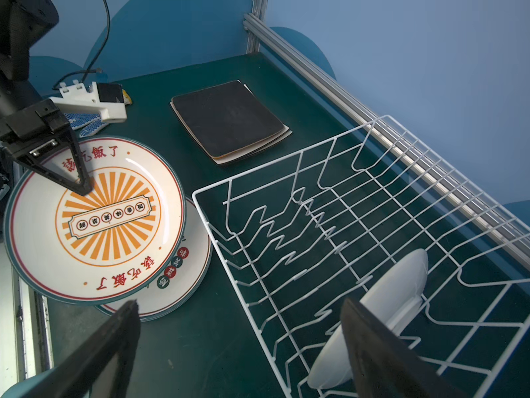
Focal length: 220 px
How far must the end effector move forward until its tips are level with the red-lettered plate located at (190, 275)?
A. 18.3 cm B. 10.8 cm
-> A. 18.3 cm
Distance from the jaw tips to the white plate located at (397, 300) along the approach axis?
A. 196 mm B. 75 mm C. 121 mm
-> B. 75 mm
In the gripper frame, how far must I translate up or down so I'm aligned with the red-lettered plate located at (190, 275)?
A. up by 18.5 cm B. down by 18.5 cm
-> B. down by 18.5 cm
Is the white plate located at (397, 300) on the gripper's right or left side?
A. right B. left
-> A. right
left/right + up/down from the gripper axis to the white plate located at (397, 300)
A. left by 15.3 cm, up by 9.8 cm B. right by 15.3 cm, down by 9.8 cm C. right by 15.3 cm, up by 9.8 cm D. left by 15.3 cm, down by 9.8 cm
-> B. right by 15.3 cm, down by 9.8 cm
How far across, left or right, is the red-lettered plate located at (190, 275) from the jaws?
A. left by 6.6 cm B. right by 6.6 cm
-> A. left by 6.6 cm
